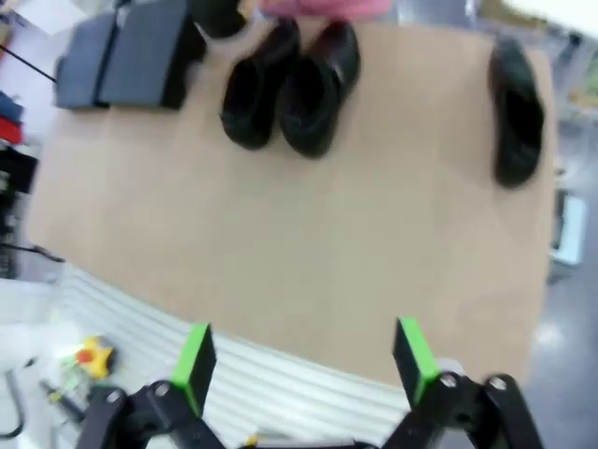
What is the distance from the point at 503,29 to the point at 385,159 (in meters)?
1.428

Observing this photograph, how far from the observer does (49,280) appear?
6.146 feet

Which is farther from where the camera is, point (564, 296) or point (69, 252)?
point (564, 296)

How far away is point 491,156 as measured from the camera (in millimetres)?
452

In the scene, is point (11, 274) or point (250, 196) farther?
point (11, 274)

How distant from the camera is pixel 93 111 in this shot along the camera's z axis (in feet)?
2.362

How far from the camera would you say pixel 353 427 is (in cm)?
56.4

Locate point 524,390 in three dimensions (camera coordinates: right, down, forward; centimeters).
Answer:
(94.2, 66.8, 108.5)

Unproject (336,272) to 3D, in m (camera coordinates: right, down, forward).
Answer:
(0.054, 0.061, 0.490)

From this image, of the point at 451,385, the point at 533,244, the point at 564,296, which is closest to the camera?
the point at 451,385

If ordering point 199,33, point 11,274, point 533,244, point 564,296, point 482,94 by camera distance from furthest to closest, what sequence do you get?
point 11,274 > point 564,296 > point 199,33 > point 482,94 > point 533,244

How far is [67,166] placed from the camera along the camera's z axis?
71.4cm

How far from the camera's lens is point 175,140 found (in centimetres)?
61.7

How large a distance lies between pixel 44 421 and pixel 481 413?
138.7 centimetres

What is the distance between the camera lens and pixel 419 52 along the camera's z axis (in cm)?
50.9

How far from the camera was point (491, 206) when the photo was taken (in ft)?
1.451

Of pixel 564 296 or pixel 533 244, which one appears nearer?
pixel 533 244

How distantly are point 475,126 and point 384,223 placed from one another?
21.5 centimetres

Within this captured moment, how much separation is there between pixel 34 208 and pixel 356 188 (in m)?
0.855

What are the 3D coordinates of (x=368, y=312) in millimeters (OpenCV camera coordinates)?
(98, 117, 468)

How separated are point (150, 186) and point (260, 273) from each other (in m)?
0.289

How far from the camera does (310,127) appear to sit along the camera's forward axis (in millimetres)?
448

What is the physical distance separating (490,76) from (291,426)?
0.727 m
